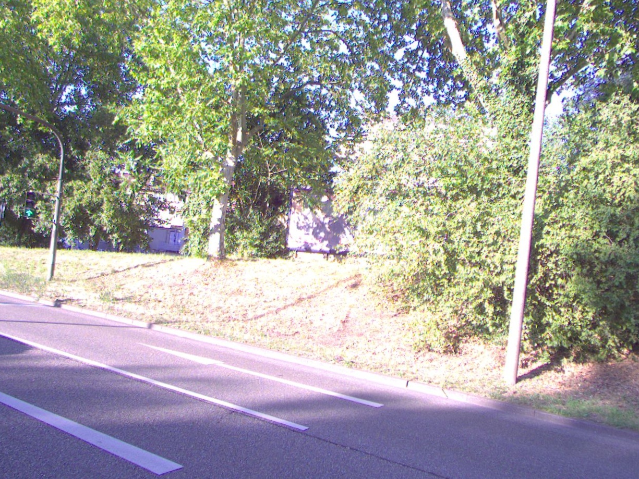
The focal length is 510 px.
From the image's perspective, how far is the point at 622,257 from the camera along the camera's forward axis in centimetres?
931

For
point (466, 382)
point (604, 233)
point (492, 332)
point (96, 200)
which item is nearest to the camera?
point (466, 382)

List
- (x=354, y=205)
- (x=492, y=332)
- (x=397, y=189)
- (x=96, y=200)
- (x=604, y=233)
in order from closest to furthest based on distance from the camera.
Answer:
1. (x=604, y=233)
2. (x=492, y=332)
3. (x=397, y=189)
4. (x=354, y=205)
5. (x=96, y=200)

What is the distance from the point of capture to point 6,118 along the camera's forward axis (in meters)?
34.3

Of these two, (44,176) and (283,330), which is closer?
(283,330)

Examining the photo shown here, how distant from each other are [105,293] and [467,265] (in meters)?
10.7

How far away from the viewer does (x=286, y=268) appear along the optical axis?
711 inches

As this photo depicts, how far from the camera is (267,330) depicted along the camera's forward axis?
1269cm

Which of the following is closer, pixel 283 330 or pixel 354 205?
pixel 283 330

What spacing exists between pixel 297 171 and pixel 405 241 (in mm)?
15195

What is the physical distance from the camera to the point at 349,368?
30.3ft

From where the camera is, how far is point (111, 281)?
1800cm

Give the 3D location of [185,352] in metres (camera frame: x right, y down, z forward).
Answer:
(-2.47, 1.99, 9.28)

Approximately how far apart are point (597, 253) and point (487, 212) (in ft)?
7.21

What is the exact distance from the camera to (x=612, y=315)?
990cm

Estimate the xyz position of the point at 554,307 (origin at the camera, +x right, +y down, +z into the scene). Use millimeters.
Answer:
(4545, 1274, 10023)

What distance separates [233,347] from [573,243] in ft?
22.3

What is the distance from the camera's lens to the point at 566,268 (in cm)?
946

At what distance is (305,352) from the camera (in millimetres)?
10309

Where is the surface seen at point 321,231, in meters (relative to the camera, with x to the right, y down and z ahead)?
(0.07, -0.32, 23.33)

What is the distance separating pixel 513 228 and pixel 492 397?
343 cm

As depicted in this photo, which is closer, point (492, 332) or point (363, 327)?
point (492, 332)

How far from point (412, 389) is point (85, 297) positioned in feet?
34.2
